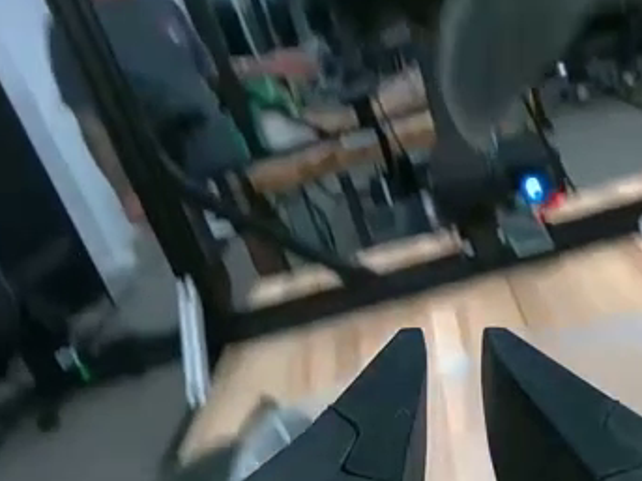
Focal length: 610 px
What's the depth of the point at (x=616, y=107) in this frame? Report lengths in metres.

4.04

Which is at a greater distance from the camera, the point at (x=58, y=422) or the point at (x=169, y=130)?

point at (x=58, y=422)

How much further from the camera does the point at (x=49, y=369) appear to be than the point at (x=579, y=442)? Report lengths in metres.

0.80

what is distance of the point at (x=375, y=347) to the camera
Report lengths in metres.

0.69

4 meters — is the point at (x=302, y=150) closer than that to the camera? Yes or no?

yes

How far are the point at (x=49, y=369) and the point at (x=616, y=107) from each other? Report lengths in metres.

4.15

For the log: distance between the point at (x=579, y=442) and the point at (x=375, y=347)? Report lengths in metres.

0.63

